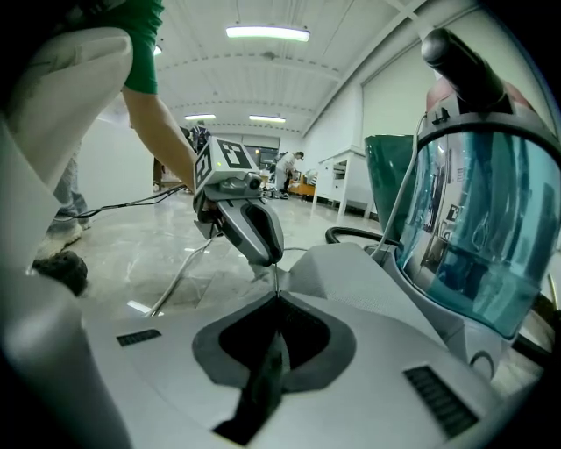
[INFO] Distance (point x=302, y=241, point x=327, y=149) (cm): 328.8
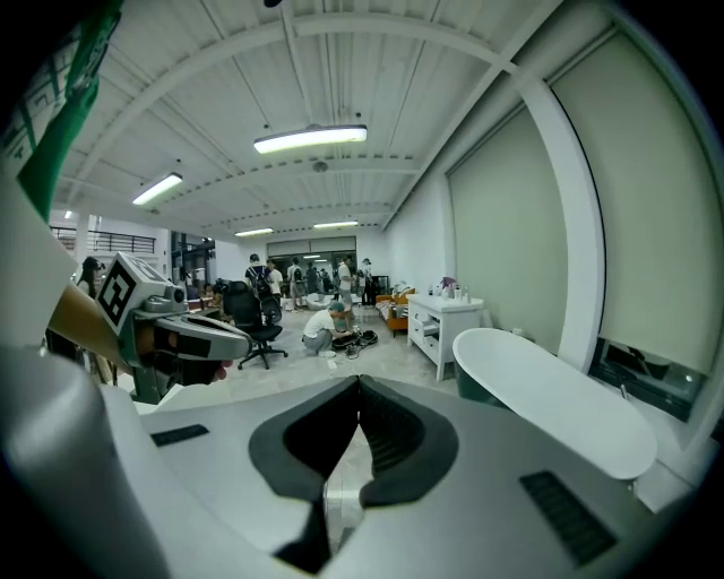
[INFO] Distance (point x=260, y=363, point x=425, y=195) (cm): 363.0
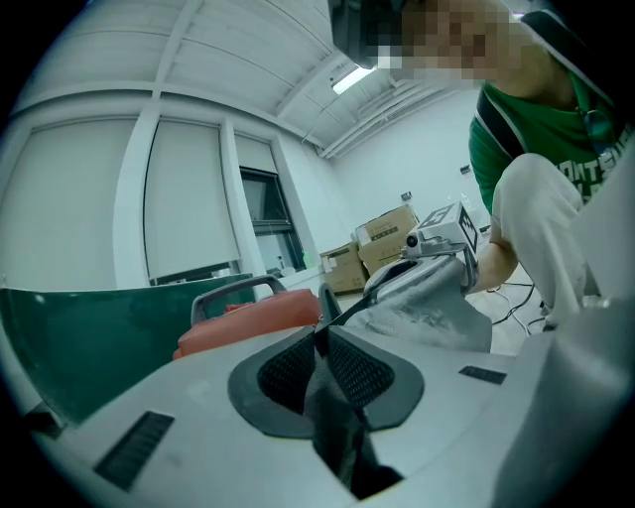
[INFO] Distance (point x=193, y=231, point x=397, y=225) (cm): 175.1
